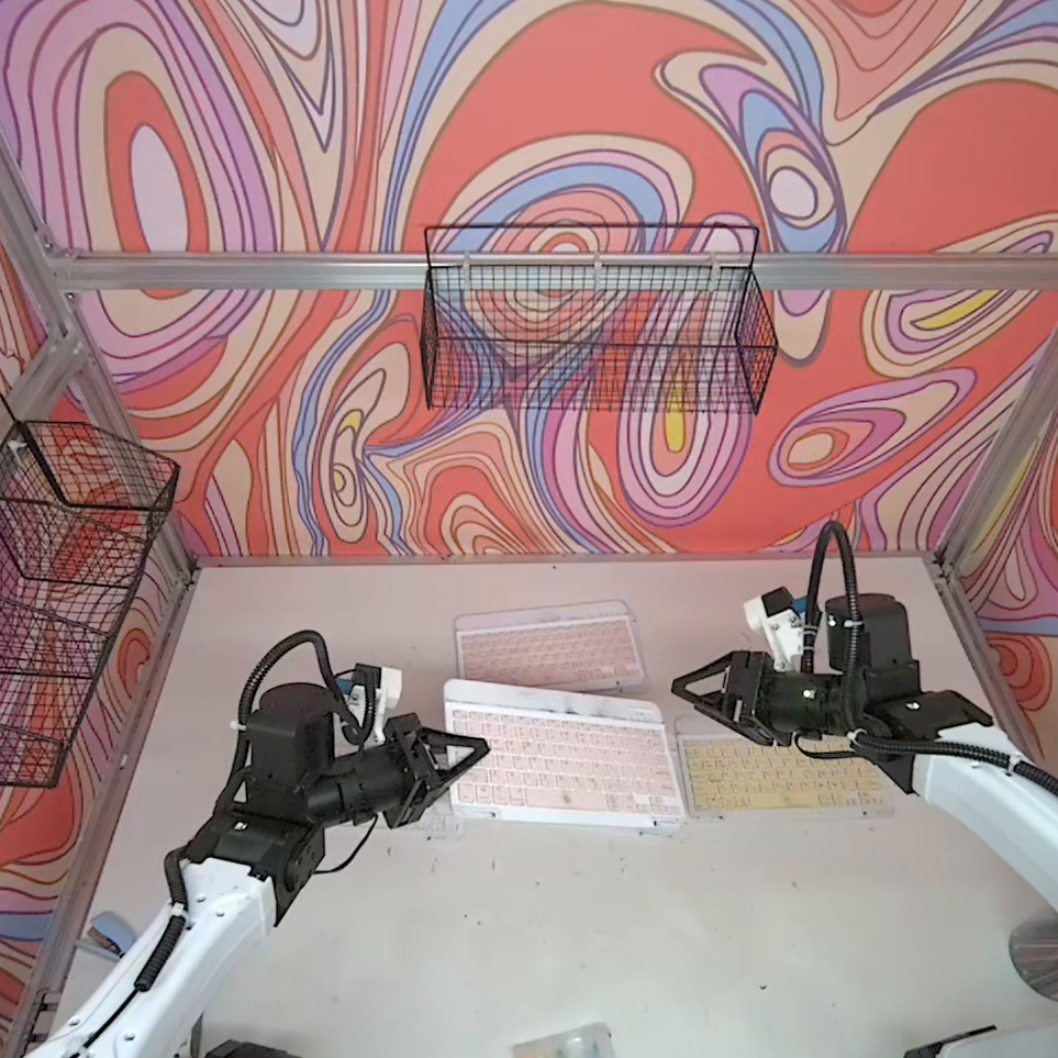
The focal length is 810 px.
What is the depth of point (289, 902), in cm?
60.4
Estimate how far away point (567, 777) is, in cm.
79.0
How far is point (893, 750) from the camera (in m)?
0.62
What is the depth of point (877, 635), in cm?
66.0
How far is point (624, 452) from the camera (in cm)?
112.6
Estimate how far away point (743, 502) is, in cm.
119.5
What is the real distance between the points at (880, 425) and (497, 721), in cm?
69.9
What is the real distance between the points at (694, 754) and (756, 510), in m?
0.41
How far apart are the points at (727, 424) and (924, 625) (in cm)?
40.9
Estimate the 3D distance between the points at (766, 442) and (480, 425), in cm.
39.7
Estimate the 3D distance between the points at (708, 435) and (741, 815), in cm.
51.2
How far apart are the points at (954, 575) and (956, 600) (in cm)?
5.3
